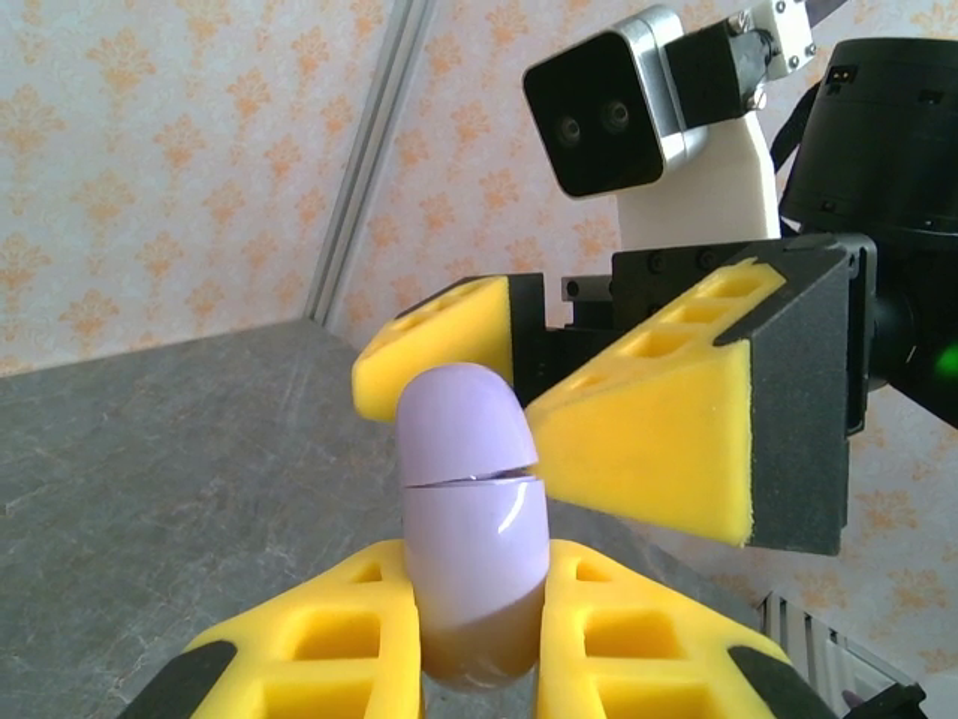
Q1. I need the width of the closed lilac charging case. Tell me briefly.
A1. Around 1.9 cm, I'd say.

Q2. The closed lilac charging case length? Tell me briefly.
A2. Roughly 4.3 cm at its longest.

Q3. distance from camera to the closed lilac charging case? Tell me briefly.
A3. About 7.3 cm from the camera.

